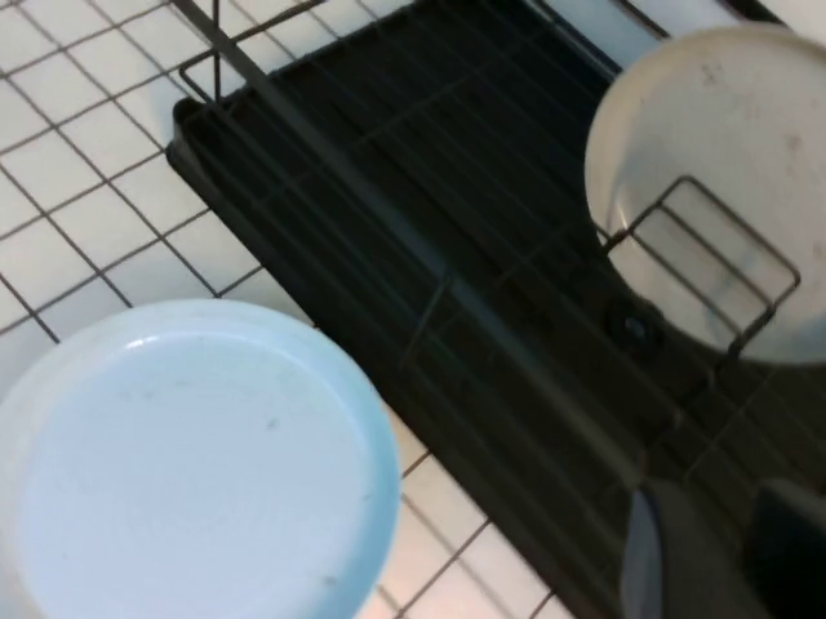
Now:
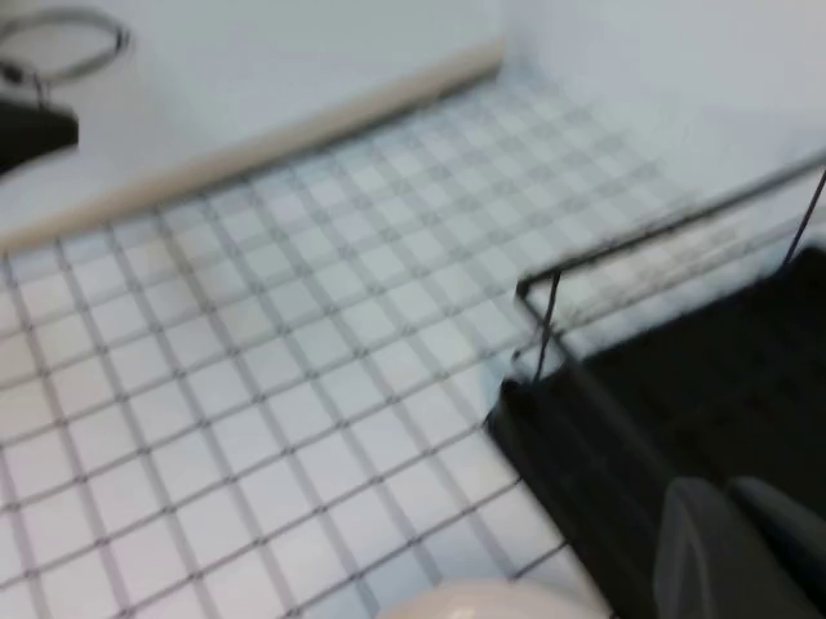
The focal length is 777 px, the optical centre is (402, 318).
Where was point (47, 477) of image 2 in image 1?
out of view
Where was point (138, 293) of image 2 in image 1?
out of view
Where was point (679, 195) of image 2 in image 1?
out of view
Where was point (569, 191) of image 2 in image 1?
out of view
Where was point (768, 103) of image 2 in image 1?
out of view
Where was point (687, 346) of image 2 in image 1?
[376, 56]
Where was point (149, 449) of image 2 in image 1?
out of view
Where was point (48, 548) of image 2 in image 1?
out of view
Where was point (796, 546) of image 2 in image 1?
on the gripper
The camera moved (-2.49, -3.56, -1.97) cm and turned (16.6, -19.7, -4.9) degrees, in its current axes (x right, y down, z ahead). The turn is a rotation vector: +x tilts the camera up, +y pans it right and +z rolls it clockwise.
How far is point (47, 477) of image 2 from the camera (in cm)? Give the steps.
In image 1: out of view, so can't triangulate
Depth by eye ≈ 48.5 cm
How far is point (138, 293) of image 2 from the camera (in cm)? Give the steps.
In image 1: out of view, so can't triangulate
Depth by eye ≈ 59.4 cm
